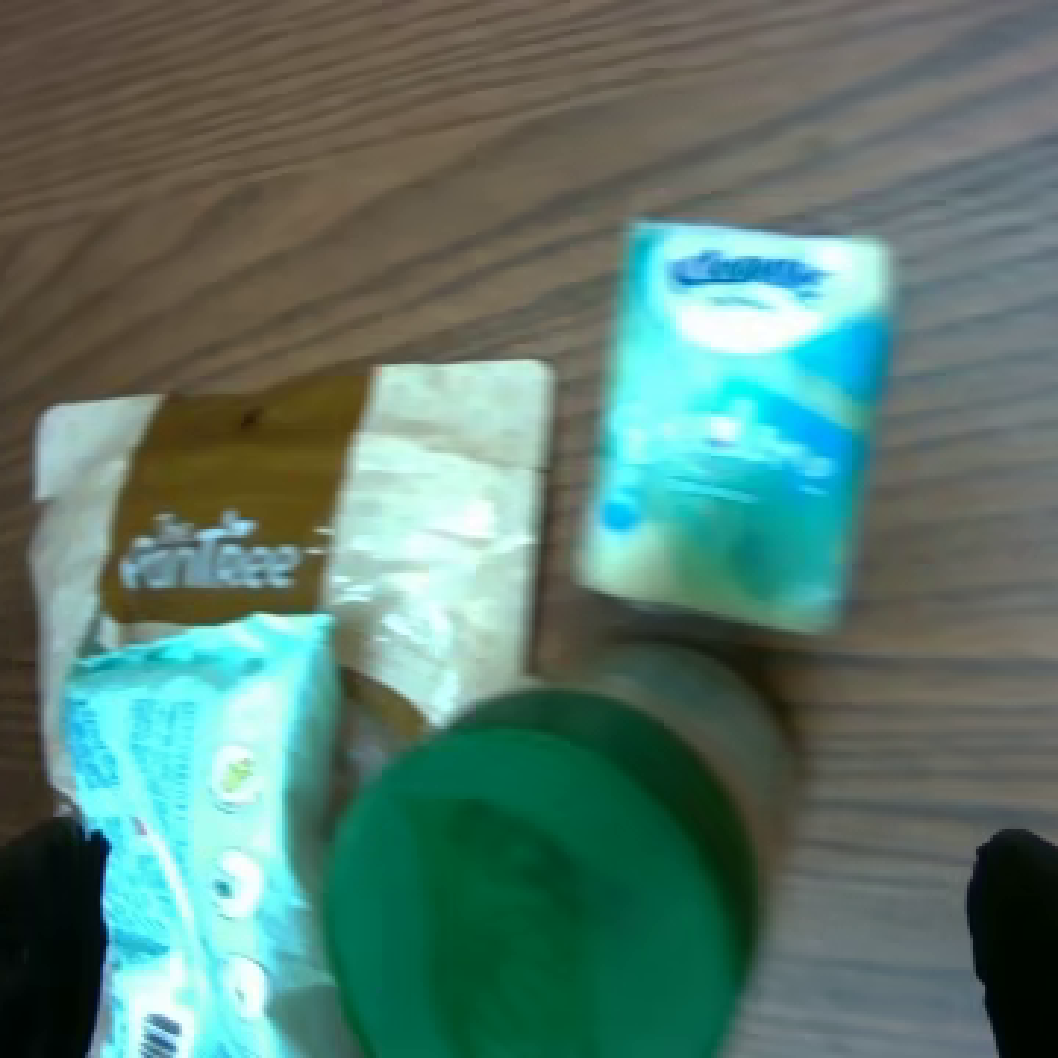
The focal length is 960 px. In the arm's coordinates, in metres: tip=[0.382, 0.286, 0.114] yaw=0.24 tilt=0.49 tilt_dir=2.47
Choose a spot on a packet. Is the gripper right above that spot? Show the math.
Packet: pixel (750, 357)
Where the gripper would land: (664, 746)
Gap right in the picture ≈ 0.006 m
Gap up in the picture ≈ 0.062 m
Picture right, in the arm's axes = (cos(yaw), sin(yaw)) = (cos(0.24), sin(0.24)) = (0.971, 0.238)
Picture up, in the arm's axes = (-sin(yaw), cos(yaw)) = (-0.238, 0.971)
Move = gap right * picture right + gap up * picture up = 0.006 * (0.971, 0.238) + 0.062 * (-0.238, 0.971) = (-0.009, 0.062) m
Target = tip + move = (0.382, 0.286) + (-0.009, 0.062) = (0.373, 0.348) m
Length of the move = sqrt((-0.009)^2 + 0.062^2) = 0.063 m
Lined up (within 0.02 m)? 0.063 >= 0.02, so no
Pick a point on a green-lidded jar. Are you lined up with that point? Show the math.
Green-lidded jar: pixel (553, 853)
Where the gripper would land: (664, 746)
Gap right in the picture ≈ -0.014 m
Gap up in the picture ≈ -0.014 m
Picture right, in the arm's axes = (cos(yaw), sin(yaw)) = (cos(0.24), sin(0.24)) = (0.971, 0.238)
Picture up, in the arm's axes = (-sin(yaw), cos(yaw)) = (-0.238, 0.971)
Move = gap right * picture right + gap up * picture up = -0.014 * (0.971, 0.238) + (-0.014) * (-0.238, 0.971) = (-0.010, -0.017) m
Target = tip + move = (0.382, 0.286) + (-0.010, -0.017) = (0.372, 0.269) m
Length of the move = sqrt((-0.010)^2 + (-0.017)^2) = 0.01972 m
Lined up (within 0.02 m)? 0.01972 < 0.02, so yes
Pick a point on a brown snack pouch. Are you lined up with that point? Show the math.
Brown snack pouch: pixel (330, 495)
Where the gripper would land: (664, 746)
Gap right in the picture ≈ -0.088 m
Gap up in the picture ≈ 0.036 m
Picture right, in the arm's axes = (cos(yaw), sin(yaw)) = (cos(0.24), sin(0.24)) = (0.971, 0.238)
Picture up, in the arm's axes = (-sin(yaw), cos(yaw)) = (-0.238, 0.971)
Move = gap right * picture right + gap up * picture up = -0.088 * (0.971, 0.238) + 0.036 * (-0.238, 0.971) = (-0.094, 0.014) m
Target = tip + move = (0.382, 0.286) + (-0.094, 0.014) = (0.288, 0.300) m
Length of the move = sqrt((-0.094)^2 + 0.014^2) = 0.095 m
Lined up (within 0.02 m)? 0.095 >= 0.02, so no
